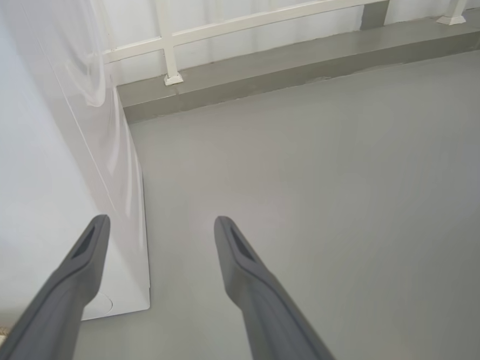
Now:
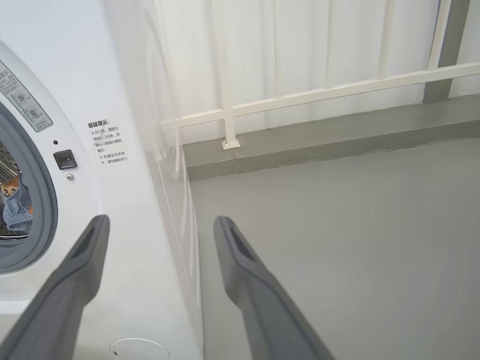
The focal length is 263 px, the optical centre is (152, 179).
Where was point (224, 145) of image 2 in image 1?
[166, 80]
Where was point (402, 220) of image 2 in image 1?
[340, 143]
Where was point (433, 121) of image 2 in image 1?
[370, 46]
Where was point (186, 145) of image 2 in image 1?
[126, 84]
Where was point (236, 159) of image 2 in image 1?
[179, 95]
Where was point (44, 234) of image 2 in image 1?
out of view
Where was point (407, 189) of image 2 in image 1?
[345, 113]
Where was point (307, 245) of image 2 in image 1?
[251, 175]
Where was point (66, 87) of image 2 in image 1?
out of view
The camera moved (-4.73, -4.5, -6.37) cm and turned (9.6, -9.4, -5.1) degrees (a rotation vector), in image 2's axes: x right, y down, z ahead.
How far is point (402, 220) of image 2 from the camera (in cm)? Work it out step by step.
In image 1: (340, 143)
Lens distortion: too large to triangulate
Depth by eye: about 63.8 cm
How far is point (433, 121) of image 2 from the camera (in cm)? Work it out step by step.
In image 1: (370, 46)
Lens distortion: too large to triangulate
Depth by eye: about 85.1 cm
